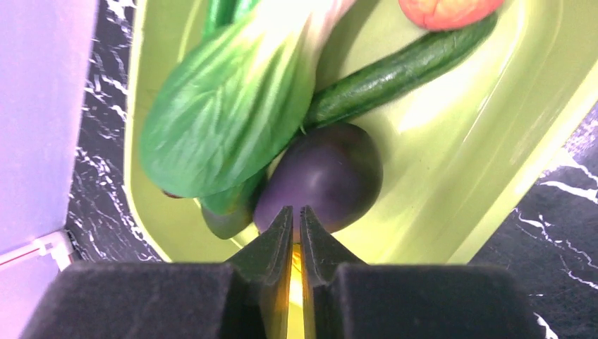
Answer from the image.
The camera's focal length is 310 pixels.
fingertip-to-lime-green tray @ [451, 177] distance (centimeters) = 13
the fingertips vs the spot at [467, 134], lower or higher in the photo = lower
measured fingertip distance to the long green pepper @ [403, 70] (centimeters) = 12
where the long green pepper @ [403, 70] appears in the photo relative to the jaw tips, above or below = above
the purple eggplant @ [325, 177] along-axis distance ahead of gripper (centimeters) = 4
